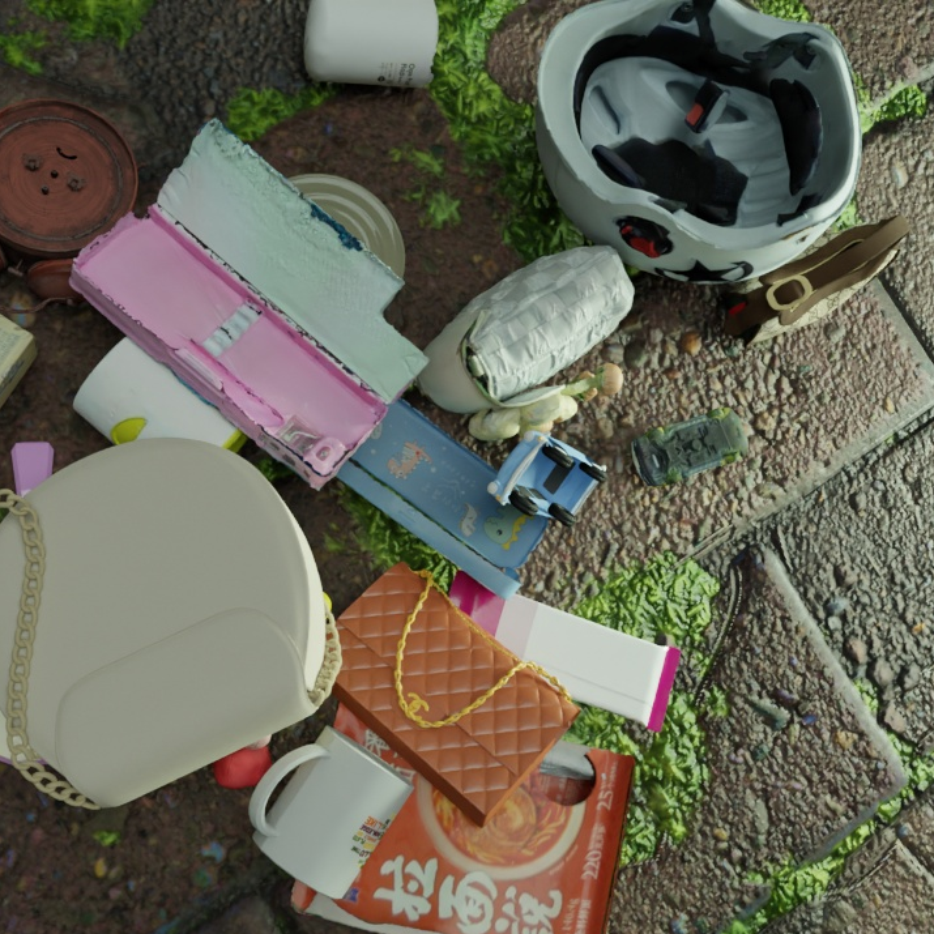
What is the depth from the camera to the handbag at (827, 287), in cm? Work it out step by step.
Edges: (725, 332), (908, 232)
Real size parallel to the image plane ≈ 17.4 cm
Apparent size = sqrt((908 - 725)^2 + (332 - 232)^2) = 209 px
Focal length ≈ 1200 px
Distance from the camera = focal length * real size / apparent size = 1200 * 17.4 / 209 = 99.9 cm
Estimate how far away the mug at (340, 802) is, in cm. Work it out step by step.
Edges: (360, 746), (280, 868)
Real size parallel to the image plane ≈ 9.9 cm
Apparent size = sqrt((360 - 280)^2 + (868 - 746)^2) = 146 px
Distance from the camera = focal length * real size / apparent size = 1200 * 9.9 / 146 = 81.4 cm
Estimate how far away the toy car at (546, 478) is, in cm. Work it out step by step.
Edges: (508, 456), (581, 507)
Real size parallel to the image plane ≈ 6.8 cm
Apparent size = sqrt((581 - 508)^2 + (507 - 456)^2) = 89 px
Distance from the camera = focal length * real size / apparent size = 1200 * 6.8 / 89 = 91.7 cm
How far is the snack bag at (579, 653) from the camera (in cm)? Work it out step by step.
Edges: (449, 597), (674, 677)
Real size parallel to the image plane ≈ 18.7 cm
Apparent size = sqrt((674 - 449)^2 + (677 - 597)^2) = 239 px
Distance from the camera = focal length * real size / apparent size = 1200 * 18.7 / 239 = 93.9 cm
